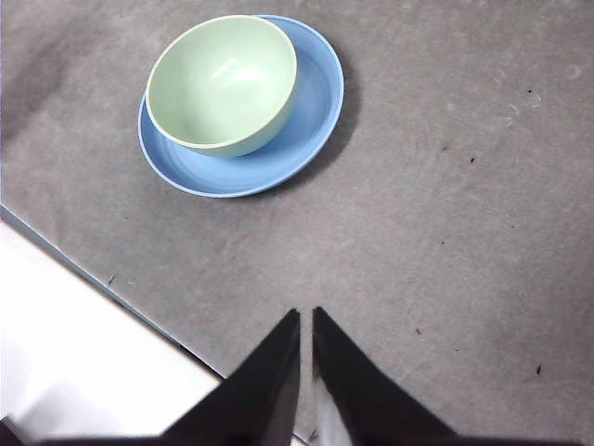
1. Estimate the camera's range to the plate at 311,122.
~38.8 centimetres.
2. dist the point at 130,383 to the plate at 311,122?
~27.2 centimetres.
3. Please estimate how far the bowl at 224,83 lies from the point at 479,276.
~29.5 centimetres.
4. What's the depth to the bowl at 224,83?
~41.7 centimetres.
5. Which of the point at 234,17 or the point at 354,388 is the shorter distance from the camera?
The point at 354,388.
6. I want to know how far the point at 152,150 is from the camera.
~39.7 centimetres.
